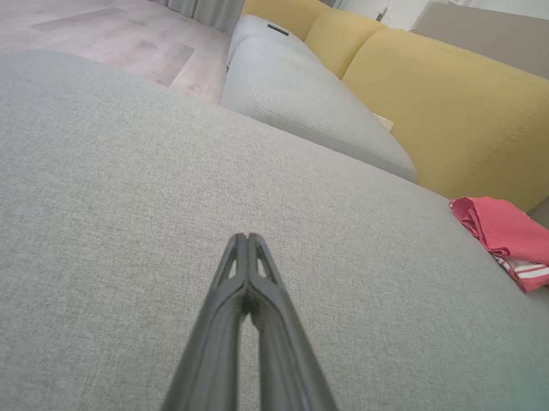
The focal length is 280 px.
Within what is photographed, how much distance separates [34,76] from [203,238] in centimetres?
28.5

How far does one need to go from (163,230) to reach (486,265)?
1.407 feet

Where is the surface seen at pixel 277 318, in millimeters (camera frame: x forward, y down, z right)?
(68, 28, 1)

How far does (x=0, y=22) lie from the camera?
1.12 m

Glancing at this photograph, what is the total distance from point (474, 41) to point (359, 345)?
1595 mm

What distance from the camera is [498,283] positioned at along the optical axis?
14.95 inches

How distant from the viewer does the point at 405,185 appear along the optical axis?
0.53m

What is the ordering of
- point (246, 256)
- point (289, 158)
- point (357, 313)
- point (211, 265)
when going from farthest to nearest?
point (289, 158)
point (357, 313)
point (211, 265)
point (246, 256)

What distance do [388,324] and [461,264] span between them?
19.1 centimetres

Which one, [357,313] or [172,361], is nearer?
[172,361]

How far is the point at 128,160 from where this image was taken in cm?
23.9

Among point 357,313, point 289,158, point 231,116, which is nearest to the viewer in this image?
point 357,313

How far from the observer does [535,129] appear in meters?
0.70

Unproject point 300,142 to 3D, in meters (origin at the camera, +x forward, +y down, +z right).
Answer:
(0.466, -0.103, 0.041)

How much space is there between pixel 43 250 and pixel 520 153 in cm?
95.7

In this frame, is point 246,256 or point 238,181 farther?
point 238,181

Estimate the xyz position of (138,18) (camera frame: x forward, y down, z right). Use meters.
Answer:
(2.152, -1.507, -1.089)

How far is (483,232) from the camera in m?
0.46

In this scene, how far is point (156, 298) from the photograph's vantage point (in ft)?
0.55

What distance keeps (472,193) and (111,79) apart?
88.9cm

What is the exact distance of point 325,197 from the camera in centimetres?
33.6

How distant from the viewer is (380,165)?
0.80 meters

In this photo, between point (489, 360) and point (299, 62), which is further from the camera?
point (299, 62)
